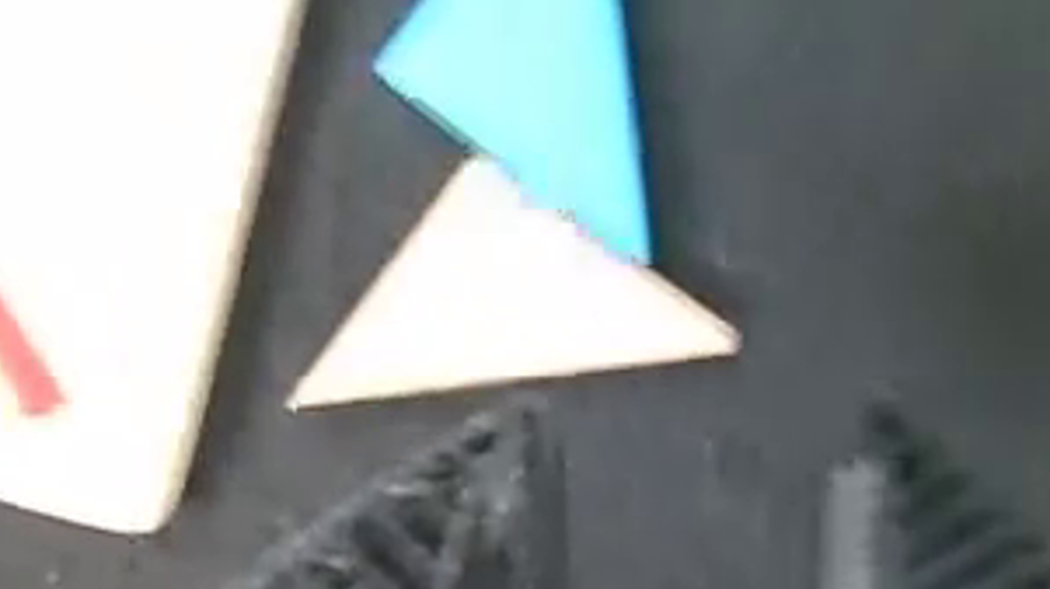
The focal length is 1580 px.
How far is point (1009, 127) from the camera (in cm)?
17.7
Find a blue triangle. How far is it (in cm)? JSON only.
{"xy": [528, 40], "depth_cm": 16.4}
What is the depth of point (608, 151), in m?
0.166
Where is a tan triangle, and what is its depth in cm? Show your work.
Pixel: (514, 308)
Edge pixels: (486, 156), (514, 381)
Span in pixels = √((514 - 486)² + (381 - 156)²) = 227 px
True span ≈ 2.5 cm
Depth = focal length × true span / span in pixels = 1580 × 2.5 / 227 = 17.4 cm
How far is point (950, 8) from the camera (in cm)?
17.4
